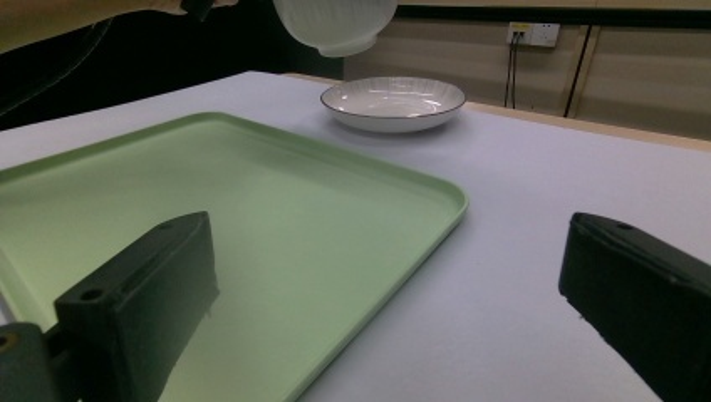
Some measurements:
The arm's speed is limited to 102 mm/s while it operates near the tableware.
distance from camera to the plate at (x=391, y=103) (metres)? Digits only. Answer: 0.509
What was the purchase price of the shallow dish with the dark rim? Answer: The photo cannot show that.
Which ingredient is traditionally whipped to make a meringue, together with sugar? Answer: Egg whites.
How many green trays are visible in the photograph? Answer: One.
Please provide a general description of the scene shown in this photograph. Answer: The photograph shows a pale work surface viewed between two dark gripper jaws. A green tray lies on the left, with a shallow white dish with a dark rim beyond it and a translucent whitish vessel held above the surface near the top. A beige panelled wall with an electrical outlet is visible in the background.
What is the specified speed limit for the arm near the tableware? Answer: 102 mm/s.
